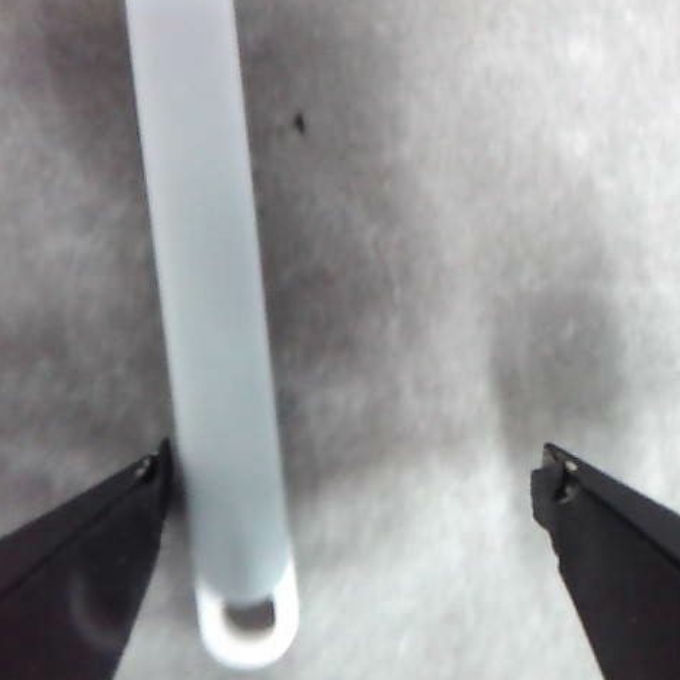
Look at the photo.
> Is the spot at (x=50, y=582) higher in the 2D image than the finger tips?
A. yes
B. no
B
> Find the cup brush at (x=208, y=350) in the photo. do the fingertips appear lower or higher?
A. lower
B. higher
A
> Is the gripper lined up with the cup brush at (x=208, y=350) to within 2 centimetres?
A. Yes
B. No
B
